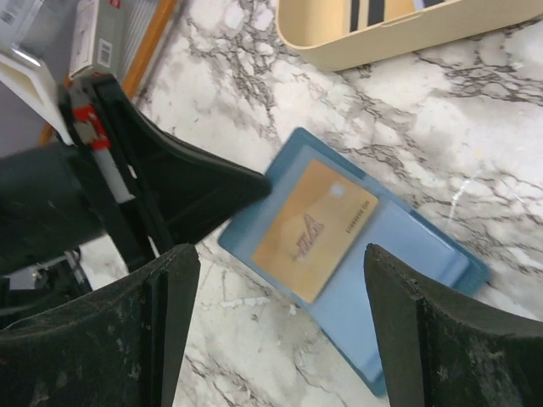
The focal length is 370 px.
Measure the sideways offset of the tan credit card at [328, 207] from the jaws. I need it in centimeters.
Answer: 2.9 right
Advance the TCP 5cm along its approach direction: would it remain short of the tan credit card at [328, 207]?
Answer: Yep
